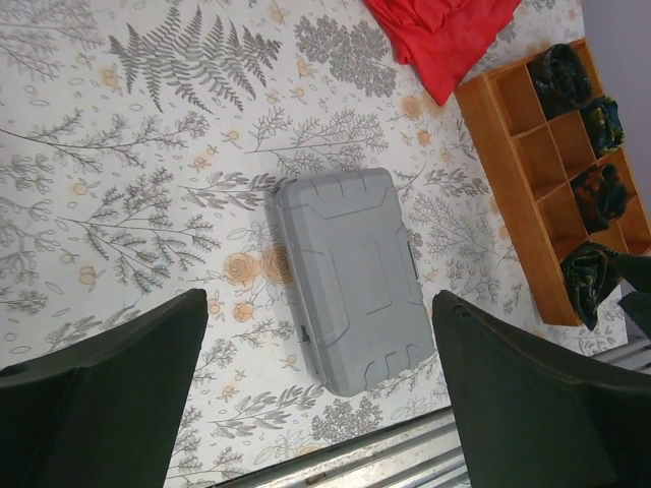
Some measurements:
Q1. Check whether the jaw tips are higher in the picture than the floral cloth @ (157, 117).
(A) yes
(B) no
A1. B

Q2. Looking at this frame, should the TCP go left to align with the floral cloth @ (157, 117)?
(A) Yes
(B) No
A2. A

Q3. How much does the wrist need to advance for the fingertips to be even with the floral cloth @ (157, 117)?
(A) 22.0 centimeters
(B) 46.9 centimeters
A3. A

